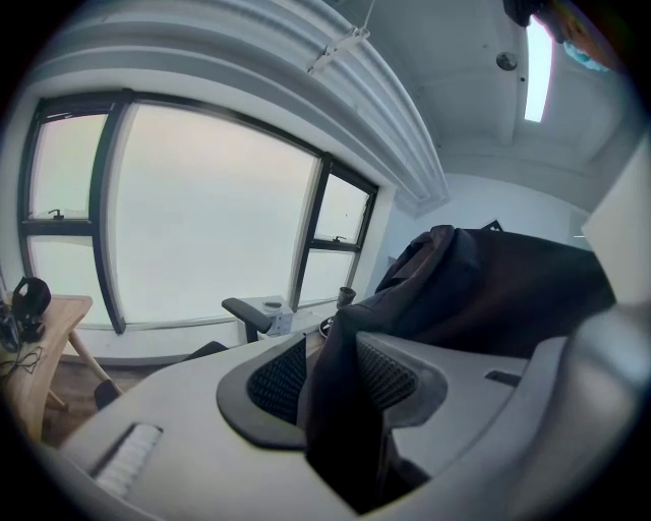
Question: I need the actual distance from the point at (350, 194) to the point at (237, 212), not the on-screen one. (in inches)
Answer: 47.0 inches

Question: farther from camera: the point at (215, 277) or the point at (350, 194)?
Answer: the point at (350, 194)

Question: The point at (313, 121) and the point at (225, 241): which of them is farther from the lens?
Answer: the point at (225, 241)

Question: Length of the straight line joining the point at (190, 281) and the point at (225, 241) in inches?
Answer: 16.3 inches

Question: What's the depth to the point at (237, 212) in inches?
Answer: 40.6 inches

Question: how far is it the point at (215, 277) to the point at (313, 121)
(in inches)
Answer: 53.7 inches

